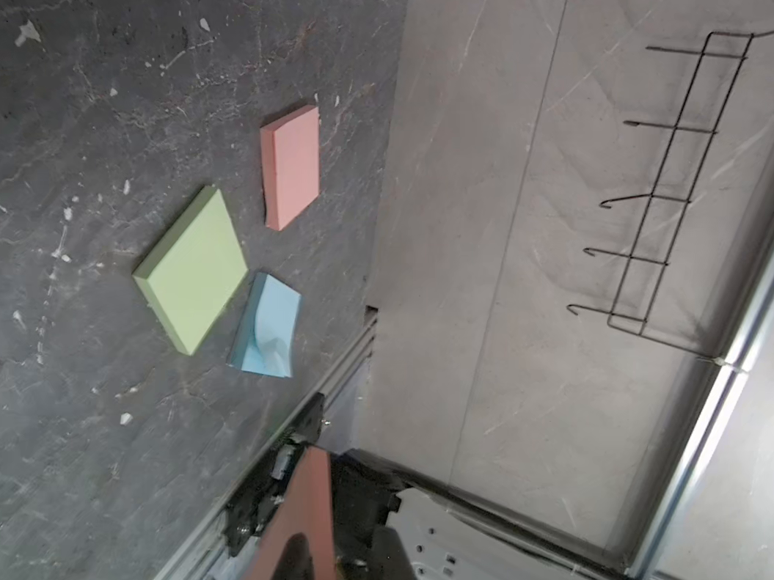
To close the horizontal gap between the thin green page and the gripper by moving only the gripper, should it be shifted left or right? Left.
Which vertical line of a 3x3 composition grid lies closer to the thin green page: left or right? Left.
